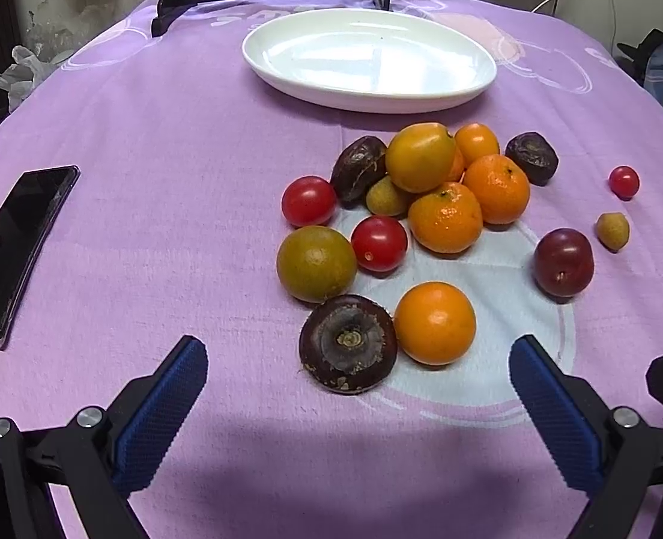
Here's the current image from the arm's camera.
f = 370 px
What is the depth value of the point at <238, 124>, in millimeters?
277 mm.
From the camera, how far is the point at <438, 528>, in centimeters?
12.5 cm.
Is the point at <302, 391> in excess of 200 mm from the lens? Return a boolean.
False
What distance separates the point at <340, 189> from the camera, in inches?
8.4 in.
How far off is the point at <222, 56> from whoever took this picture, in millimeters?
353 mm.
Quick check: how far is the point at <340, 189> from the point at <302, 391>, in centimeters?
11.6 cm.
